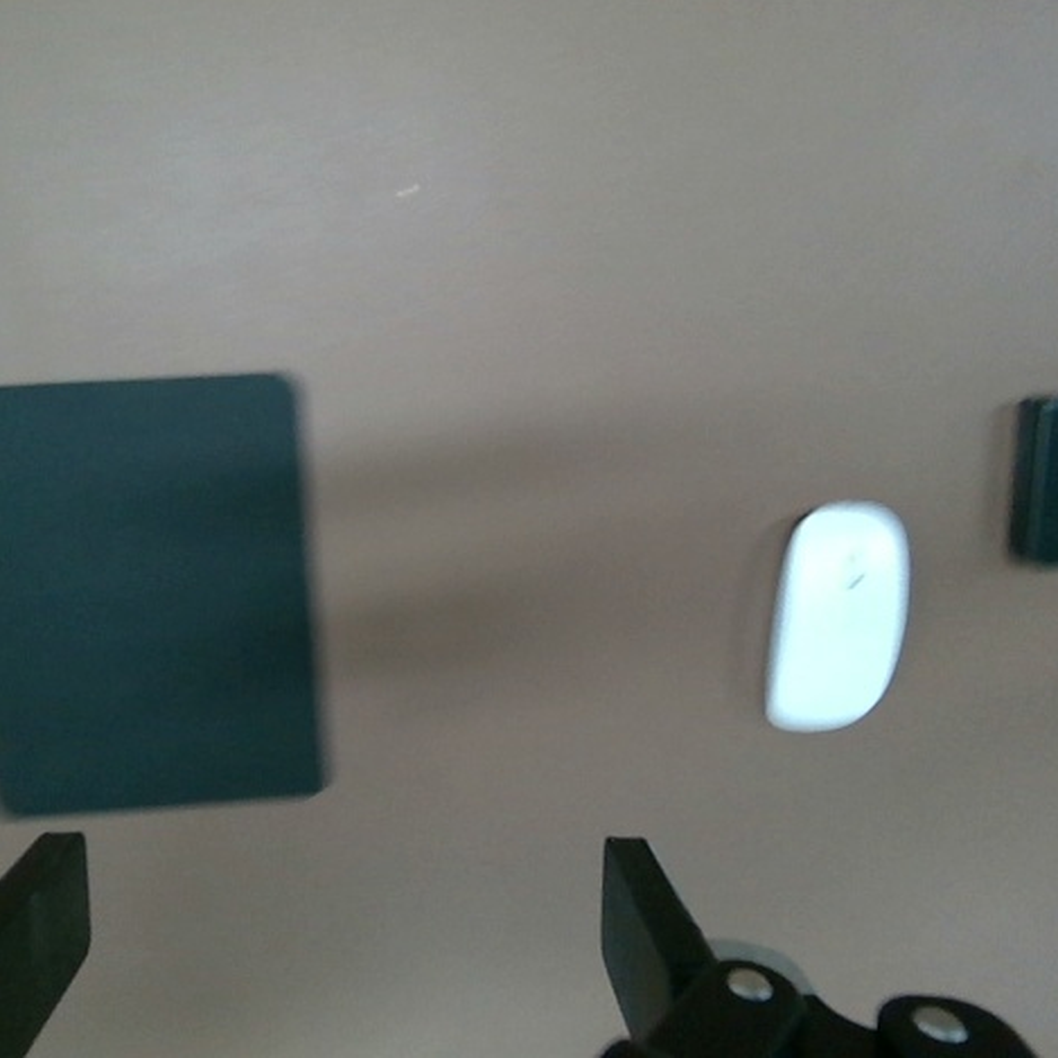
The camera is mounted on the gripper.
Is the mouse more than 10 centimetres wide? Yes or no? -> No
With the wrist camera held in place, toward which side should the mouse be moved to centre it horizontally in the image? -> Left
